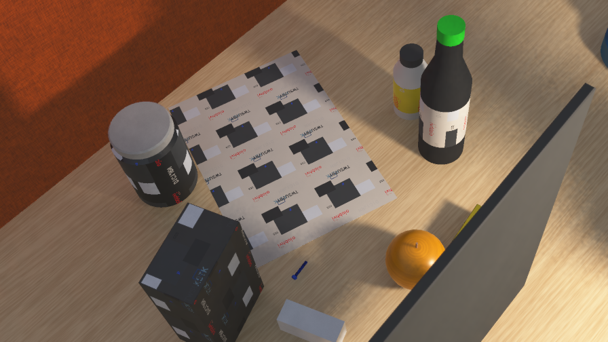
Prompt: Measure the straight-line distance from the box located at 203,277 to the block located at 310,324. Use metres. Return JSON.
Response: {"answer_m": 0.16}

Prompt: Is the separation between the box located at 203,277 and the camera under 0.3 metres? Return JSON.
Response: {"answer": false}

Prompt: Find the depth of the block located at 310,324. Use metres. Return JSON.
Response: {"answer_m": 0.83}

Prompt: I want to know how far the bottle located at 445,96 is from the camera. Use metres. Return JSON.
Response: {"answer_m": 0.84}

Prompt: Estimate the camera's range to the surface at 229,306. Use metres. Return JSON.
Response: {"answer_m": 0.81}

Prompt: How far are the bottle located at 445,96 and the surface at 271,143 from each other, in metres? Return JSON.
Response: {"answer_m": 0.27}

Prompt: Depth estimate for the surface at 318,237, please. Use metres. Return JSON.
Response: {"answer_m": 0.92}

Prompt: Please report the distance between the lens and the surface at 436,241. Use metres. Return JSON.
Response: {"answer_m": 0.84}

